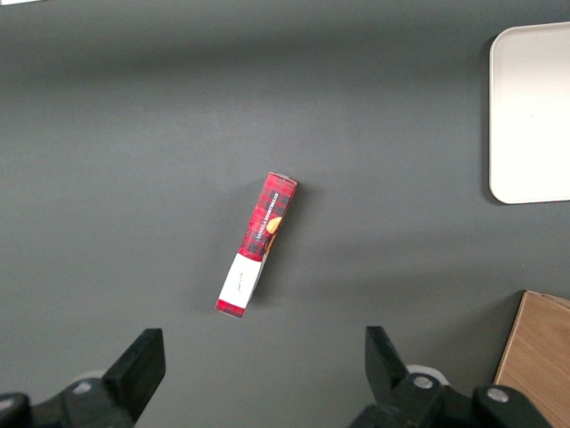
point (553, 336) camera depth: 49.1 cm
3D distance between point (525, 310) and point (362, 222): 29.6 cm
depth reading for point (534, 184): 54.6 cm
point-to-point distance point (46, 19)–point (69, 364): 57.2 cm
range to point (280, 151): 55.0 cm
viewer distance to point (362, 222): 56.0 cm
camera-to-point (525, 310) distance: 55.0 cm
